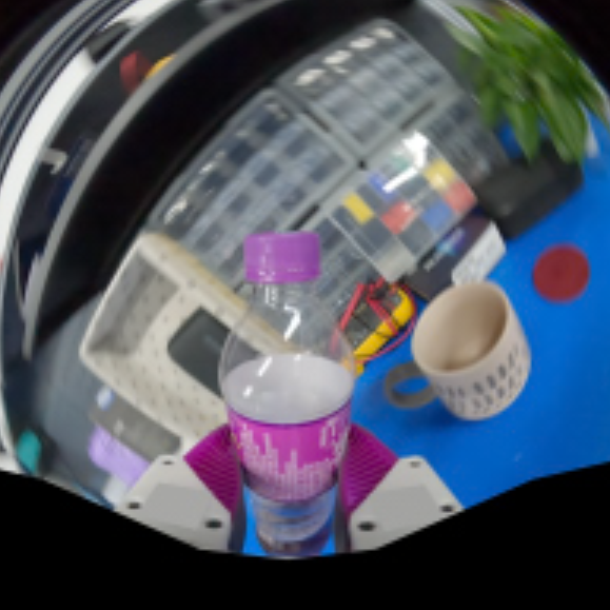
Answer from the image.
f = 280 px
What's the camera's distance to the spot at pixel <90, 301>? From the viewpoint of this photo, the spot at pixel <90, 301> is 0.51 m away.
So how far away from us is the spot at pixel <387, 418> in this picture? Judging by eye, the spot at pixel <387, 418> is 0.30 m from the camera.
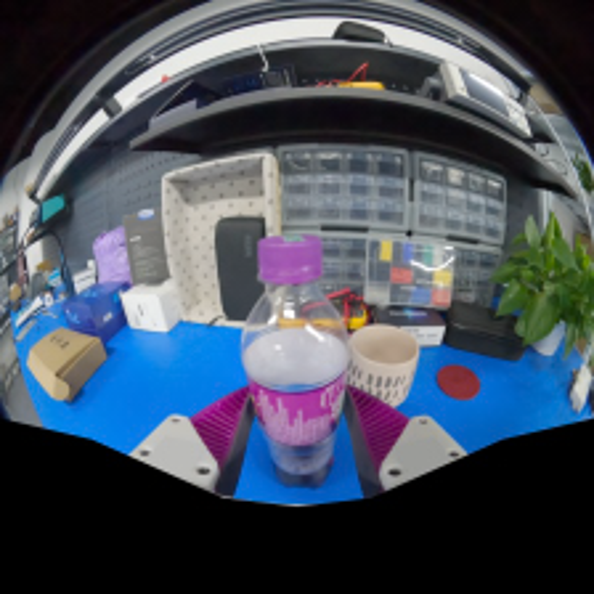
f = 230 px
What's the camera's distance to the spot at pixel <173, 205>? From the viewpoint of this photo, the spot at pixel <173, 205> is 0.43 m away.
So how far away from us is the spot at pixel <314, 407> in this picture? Judging by eye, the spot at pixel <314, 407> is 0.11 m from the camera.
